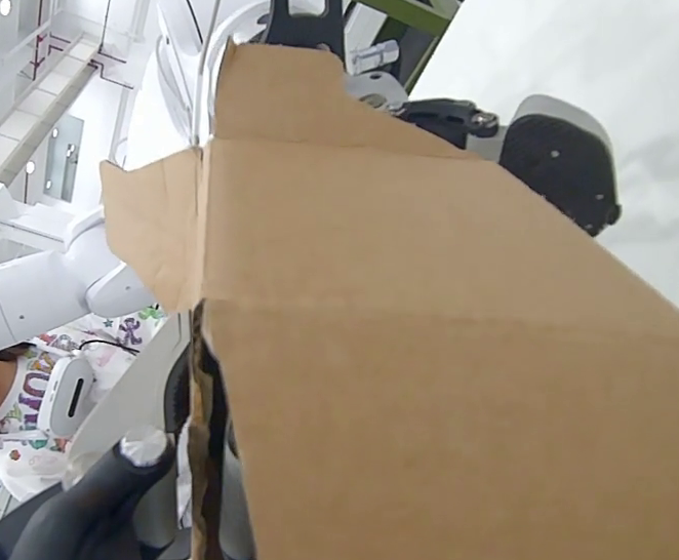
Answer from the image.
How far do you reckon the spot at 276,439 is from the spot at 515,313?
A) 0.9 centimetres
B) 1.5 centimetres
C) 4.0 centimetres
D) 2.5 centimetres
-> C)
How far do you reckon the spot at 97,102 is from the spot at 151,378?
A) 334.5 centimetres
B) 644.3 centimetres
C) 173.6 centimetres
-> B)
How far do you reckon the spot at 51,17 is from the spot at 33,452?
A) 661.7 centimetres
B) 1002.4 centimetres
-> A)
